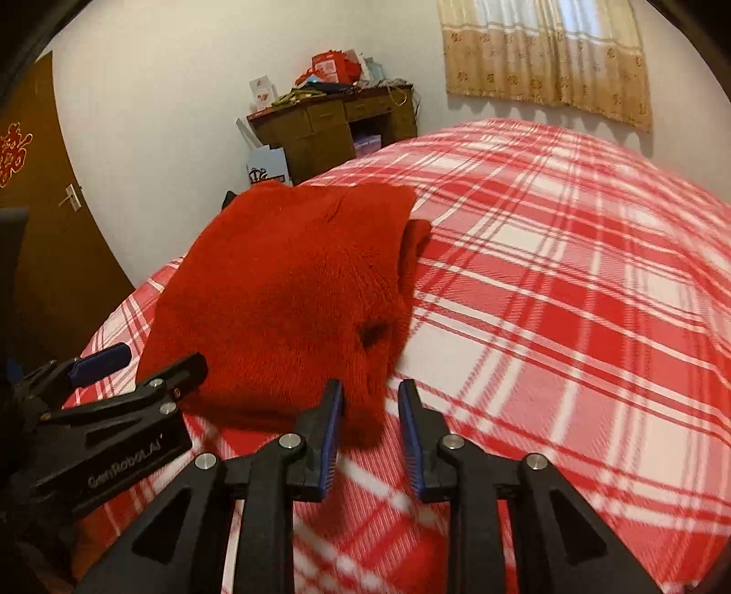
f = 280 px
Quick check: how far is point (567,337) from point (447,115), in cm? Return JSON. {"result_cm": 223.5}
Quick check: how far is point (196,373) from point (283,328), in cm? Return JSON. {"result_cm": 4.9}
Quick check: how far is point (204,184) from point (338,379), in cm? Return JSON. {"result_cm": 182.4}
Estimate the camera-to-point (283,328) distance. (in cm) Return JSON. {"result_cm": 12.1}
